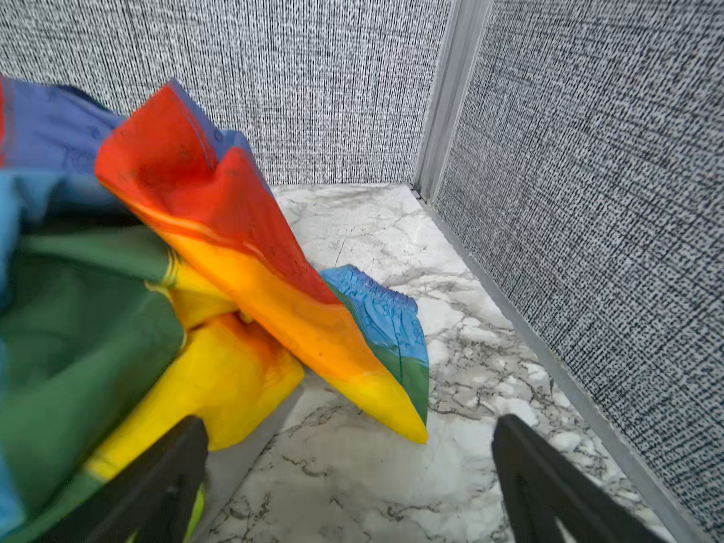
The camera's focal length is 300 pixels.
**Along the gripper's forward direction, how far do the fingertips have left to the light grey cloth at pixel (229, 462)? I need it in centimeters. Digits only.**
4.3

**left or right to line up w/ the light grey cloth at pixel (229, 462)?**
left

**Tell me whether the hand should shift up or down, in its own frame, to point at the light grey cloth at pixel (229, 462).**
down

